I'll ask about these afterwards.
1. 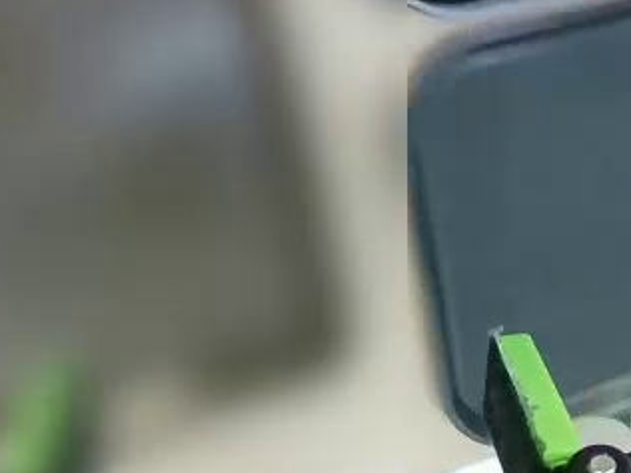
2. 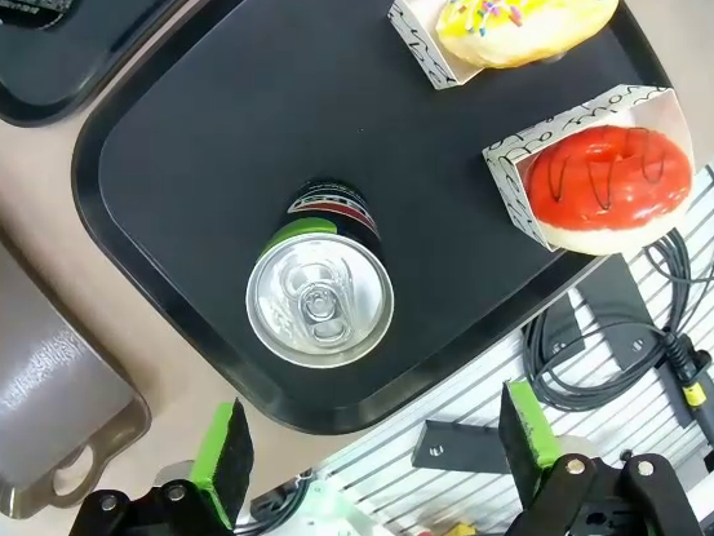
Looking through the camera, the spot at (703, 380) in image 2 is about 15.9 in away.
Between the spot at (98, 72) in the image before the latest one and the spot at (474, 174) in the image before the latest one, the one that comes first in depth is the spot at (98, 72) in the image before the latest one.
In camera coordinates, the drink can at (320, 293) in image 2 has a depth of 5.9 in.
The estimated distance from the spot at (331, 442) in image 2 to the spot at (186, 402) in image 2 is 3.9 in.
